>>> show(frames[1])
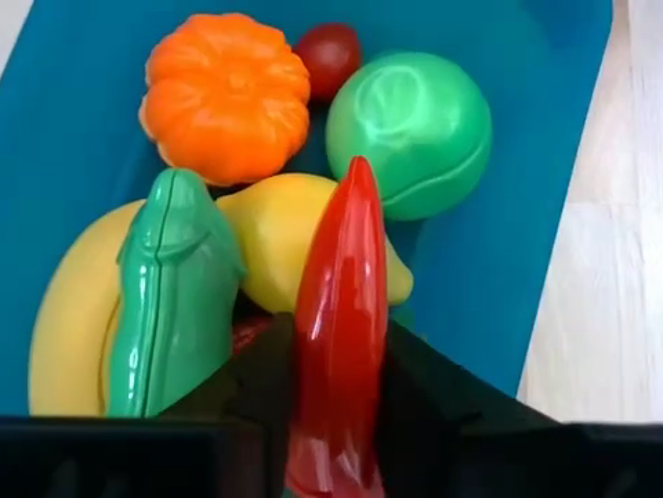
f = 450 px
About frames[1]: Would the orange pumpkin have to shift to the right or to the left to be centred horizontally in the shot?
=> right
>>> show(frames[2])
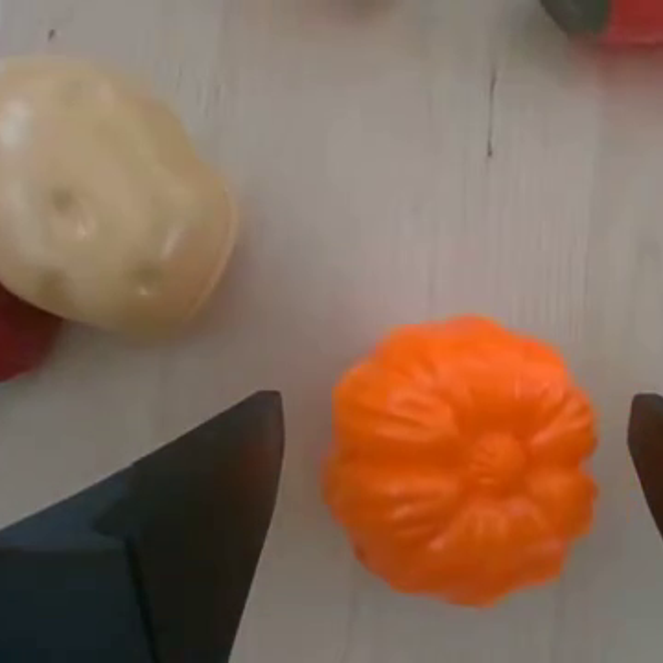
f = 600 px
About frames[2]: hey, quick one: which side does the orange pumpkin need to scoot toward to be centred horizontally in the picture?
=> left
